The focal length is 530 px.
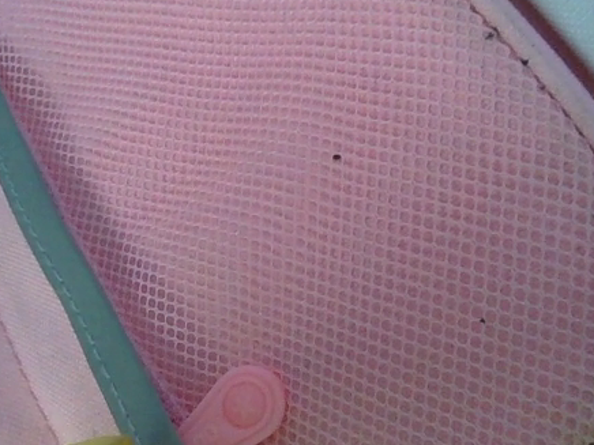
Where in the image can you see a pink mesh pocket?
[357, 233]

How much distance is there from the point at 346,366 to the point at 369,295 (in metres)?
0.013

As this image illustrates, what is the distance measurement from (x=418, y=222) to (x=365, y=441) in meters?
0.038

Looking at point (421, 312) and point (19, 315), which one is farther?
point (19, 315)

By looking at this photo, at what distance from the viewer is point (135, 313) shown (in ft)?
0.345

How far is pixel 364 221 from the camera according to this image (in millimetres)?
91

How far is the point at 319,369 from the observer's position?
3.62 inches

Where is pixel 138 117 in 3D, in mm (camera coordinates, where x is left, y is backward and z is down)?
(31, -108, -20)

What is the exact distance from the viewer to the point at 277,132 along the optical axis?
99 mm

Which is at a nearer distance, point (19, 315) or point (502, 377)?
point (502, 377)

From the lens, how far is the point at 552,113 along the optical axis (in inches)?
3.24

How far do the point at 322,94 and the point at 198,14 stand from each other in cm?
3.0

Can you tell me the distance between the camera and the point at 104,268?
109 millimetres

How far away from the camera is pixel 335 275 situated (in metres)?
0.092

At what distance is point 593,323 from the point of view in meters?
0.077

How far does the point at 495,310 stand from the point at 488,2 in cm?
5.1

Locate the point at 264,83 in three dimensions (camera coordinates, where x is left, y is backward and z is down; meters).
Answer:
(0.006, -0.101, -0.026)
